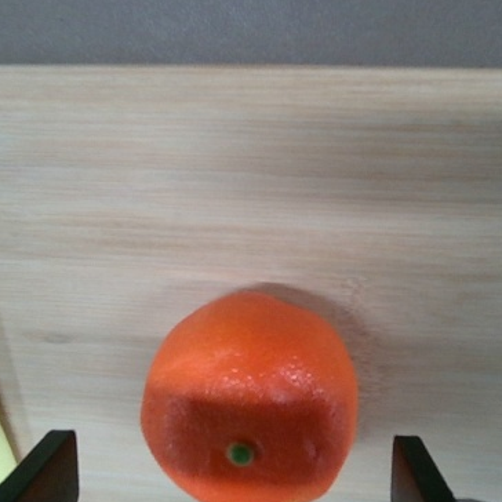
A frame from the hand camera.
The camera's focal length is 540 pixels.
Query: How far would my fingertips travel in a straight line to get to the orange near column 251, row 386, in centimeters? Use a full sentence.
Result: Distance from the claw tips to the orange near column 251, row 386 is estimated at 2.6 centimeters.
